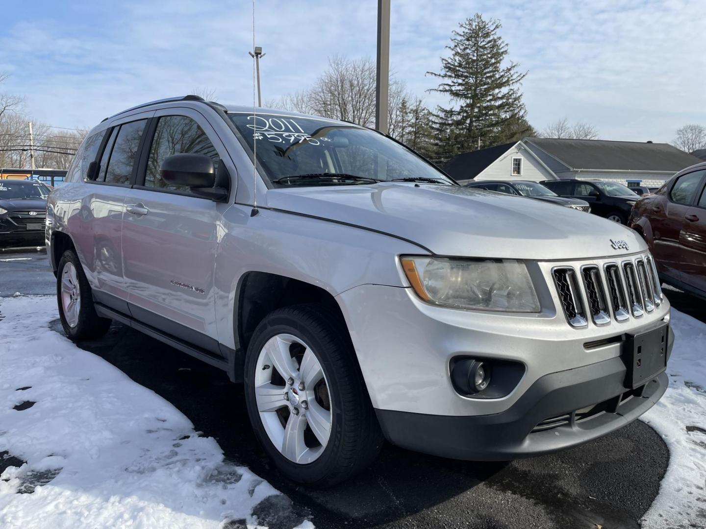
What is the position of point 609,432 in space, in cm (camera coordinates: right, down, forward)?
(102, 67, 214)

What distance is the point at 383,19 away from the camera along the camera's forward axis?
7168 millimetres

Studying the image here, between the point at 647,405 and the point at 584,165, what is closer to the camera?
the point at 647,405

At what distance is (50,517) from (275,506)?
883mm

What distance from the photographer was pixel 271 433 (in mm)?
2543

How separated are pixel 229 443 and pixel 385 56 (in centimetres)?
586

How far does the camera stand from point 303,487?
7.97 ft

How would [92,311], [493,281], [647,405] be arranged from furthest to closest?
[92,311] > [647,405] > [493,281]

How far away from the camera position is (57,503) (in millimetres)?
2227

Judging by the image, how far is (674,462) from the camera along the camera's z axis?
2709 millimetres

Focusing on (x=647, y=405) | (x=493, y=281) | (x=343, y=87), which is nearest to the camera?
(x=493, y=281)

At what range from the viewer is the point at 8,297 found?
6.47 meters

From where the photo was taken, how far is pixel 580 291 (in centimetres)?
207

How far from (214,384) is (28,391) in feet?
3.77

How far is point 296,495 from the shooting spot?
237 centimetres

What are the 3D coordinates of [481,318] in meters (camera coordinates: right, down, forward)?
(0.46, 0.19, 1.92)

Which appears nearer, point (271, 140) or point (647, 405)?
point (647, 405)

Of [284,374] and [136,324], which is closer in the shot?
[284,374]

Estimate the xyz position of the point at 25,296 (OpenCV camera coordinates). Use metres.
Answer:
(-4.00, 0.39, 6.57)

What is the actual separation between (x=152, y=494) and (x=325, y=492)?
2.43ft

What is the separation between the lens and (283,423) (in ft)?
8.49

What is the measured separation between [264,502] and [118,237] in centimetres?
224

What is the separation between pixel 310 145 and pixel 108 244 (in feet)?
5.75
